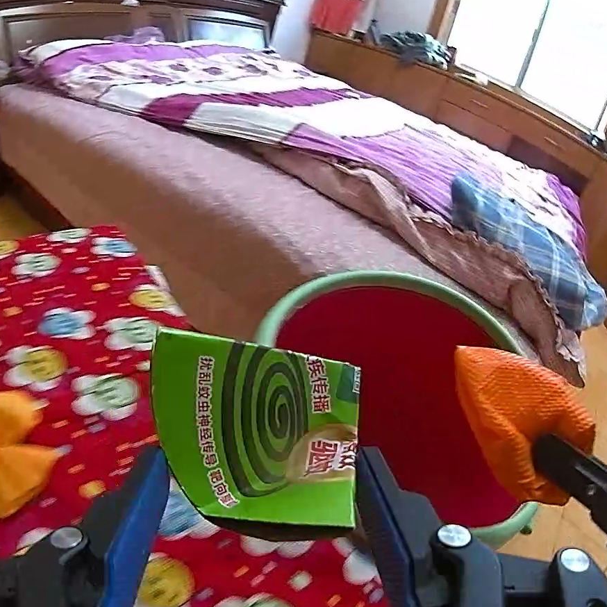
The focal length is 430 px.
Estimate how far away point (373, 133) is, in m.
1.177
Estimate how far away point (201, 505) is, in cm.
11.0
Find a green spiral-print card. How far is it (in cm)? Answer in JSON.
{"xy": [257, 426], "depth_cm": 11.8}
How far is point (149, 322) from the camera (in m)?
0.293
